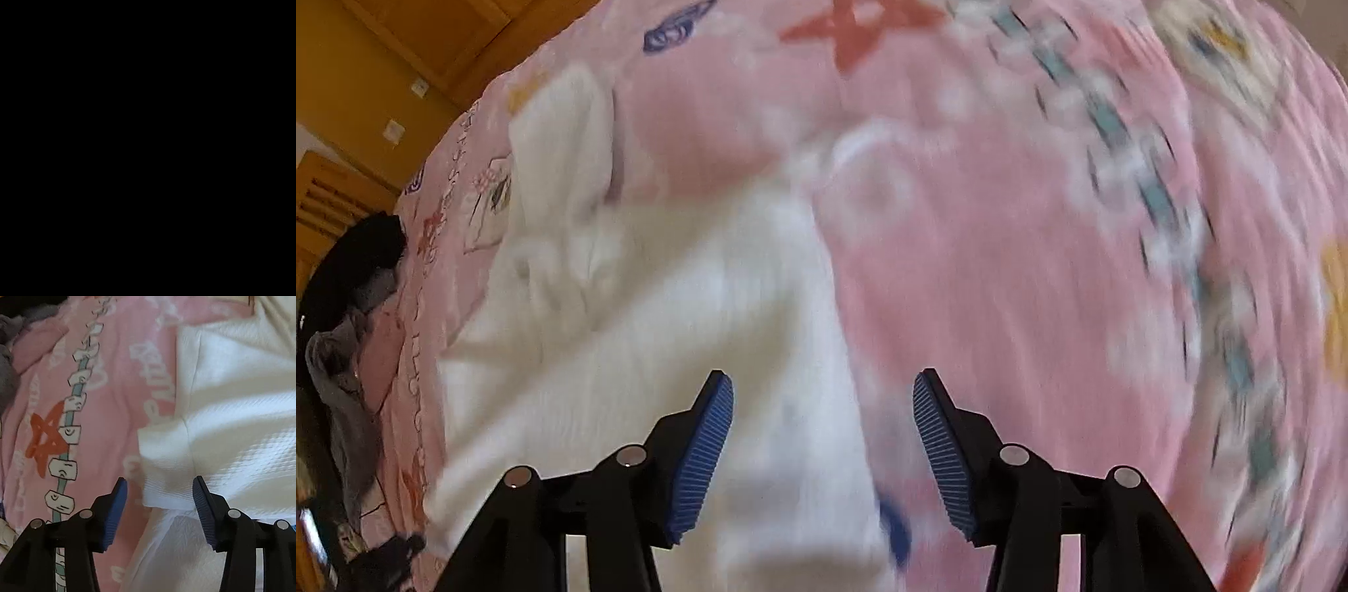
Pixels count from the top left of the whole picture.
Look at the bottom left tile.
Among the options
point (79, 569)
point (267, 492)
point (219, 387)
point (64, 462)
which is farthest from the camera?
point (64, 462)

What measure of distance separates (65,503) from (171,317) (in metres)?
0.378

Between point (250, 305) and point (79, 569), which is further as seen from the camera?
point (250, 305)

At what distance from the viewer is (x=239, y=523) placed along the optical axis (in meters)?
0.066

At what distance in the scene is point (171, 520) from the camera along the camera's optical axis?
0.599ft

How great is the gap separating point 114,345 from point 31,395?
237 mm

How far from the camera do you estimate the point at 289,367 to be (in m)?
0.169

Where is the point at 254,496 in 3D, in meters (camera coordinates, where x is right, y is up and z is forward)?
(0.111, -0.057, 0.151)

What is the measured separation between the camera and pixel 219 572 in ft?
0.496

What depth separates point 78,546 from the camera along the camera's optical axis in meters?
0.057

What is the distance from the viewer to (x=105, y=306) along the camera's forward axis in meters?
0.338

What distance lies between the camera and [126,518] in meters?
0.220

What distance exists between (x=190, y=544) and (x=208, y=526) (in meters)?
0.118

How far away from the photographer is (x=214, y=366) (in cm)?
20.9

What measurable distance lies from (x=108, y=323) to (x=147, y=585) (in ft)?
1.576

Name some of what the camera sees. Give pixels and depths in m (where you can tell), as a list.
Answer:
- pink blanket [106,397]: 0.276 m
- sleeve cuff [165,459]

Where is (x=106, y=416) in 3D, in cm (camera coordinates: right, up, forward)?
(-6.6, 4.4, 26.8)

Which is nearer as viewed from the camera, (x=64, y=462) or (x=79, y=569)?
(x=79, y=569)
